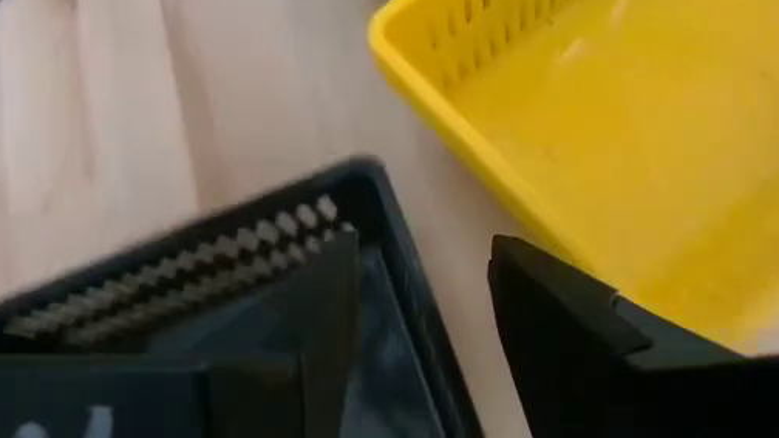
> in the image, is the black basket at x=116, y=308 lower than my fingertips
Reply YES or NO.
YES
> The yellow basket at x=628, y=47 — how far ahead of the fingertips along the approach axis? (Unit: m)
0.103
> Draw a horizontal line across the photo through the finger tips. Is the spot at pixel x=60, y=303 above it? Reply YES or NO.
NO
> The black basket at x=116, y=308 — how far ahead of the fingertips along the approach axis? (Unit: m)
0.052
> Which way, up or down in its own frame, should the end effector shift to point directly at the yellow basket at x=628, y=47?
up
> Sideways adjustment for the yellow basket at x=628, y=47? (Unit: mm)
84 right
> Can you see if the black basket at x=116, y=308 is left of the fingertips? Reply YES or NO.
YES
